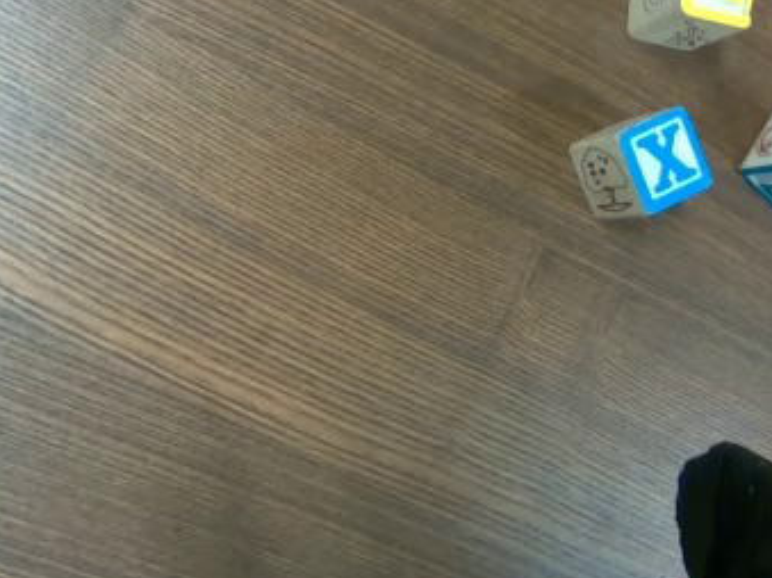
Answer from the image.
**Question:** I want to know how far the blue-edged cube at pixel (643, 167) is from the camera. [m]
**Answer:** 0.246

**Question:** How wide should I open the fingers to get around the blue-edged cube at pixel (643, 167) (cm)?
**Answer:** 4.2

